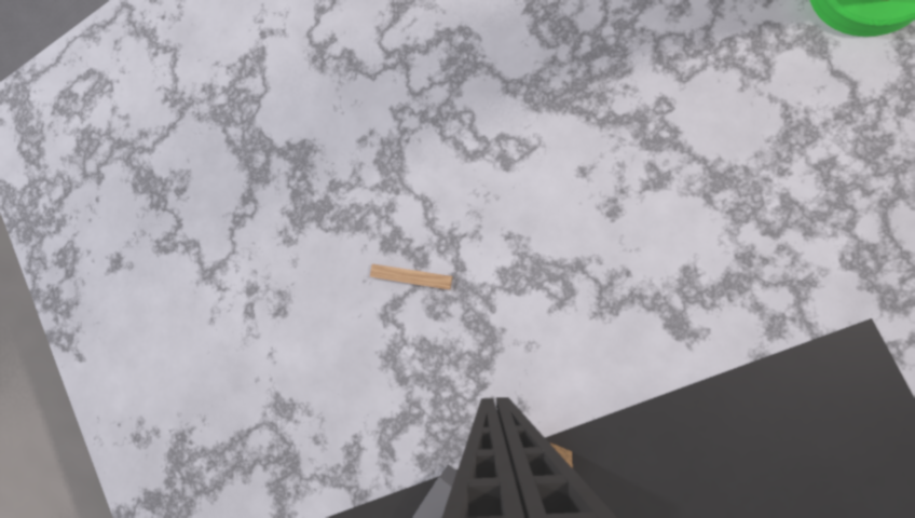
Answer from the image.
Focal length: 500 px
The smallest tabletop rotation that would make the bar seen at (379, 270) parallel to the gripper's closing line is 12°.
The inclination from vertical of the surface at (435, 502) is 90°.
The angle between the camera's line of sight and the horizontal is 77°.
